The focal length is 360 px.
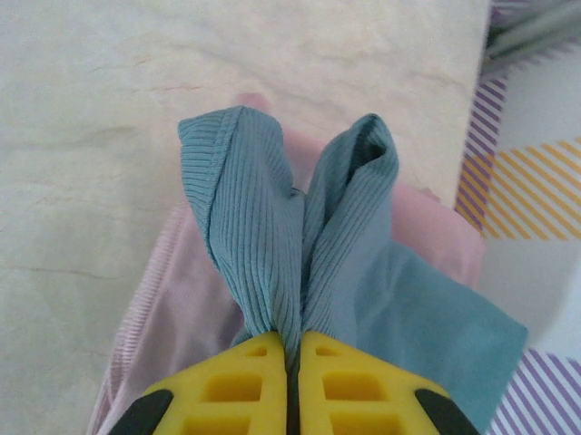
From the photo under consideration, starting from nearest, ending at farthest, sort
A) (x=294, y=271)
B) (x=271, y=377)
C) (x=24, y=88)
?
(x=271, y=377)
(x=294, y=271)
(x=24, y=88)

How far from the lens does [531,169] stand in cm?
31.5

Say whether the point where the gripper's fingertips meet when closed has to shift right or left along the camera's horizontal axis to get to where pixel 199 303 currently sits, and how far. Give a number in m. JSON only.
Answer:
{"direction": "left", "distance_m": 0.040}

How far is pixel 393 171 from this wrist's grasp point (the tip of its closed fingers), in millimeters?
62

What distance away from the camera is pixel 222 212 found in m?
0.093

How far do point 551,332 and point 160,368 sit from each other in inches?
10.91

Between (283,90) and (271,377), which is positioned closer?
(271,377)

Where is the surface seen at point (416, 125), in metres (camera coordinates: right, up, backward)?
(0.098, 0.070, -0.268)

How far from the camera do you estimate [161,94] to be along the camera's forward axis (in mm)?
173

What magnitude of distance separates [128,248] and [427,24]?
274 millimetres

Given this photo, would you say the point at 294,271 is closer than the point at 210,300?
Yes

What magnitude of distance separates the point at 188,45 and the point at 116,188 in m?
0.082

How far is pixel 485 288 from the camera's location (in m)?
0.315

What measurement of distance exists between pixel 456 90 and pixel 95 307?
0.996 ft

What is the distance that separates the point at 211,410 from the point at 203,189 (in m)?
0.056

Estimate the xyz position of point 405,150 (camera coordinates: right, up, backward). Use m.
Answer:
(0.087, 0.050, -0.261)

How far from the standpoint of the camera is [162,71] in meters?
0.174

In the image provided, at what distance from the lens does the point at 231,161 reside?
0.096m

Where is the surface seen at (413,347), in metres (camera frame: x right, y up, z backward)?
(0.070, -0.071, -0.194)

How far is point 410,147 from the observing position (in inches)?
10.40

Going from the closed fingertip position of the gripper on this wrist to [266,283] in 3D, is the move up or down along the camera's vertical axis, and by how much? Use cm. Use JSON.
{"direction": "up", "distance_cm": 2.0}

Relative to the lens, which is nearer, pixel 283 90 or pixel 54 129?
pixel 54 129

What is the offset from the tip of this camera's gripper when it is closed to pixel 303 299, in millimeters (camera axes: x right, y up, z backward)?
(3, 14, -1)

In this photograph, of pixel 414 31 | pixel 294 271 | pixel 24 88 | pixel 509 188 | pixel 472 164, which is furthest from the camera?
pixel 472 164

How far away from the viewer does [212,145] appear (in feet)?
0.325

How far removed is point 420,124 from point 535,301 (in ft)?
0.548

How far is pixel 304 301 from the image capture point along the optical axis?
9.4cm
